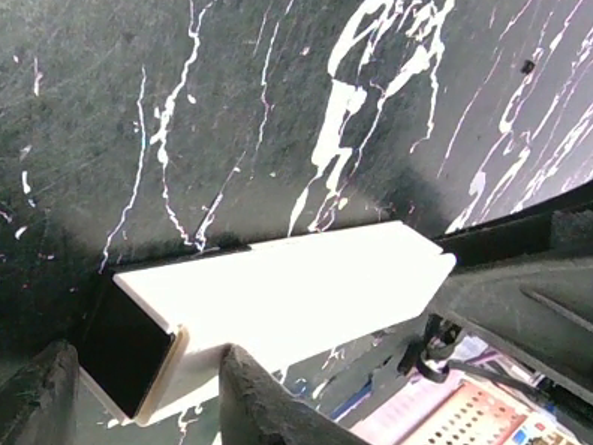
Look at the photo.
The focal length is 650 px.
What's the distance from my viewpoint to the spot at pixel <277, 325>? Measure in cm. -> Its depth is about 16.2cm.
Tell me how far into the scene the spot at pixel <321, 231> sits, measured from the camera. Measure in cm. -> It's 21.4cm away.
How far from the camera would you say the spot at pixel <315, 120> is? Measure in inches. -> It's about 6.6in away.
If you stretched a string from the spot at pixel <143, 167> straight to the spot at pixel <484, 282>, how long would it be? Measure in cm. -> Close to 16.7cm.
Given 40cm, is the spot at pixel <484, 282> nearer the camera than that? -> yes
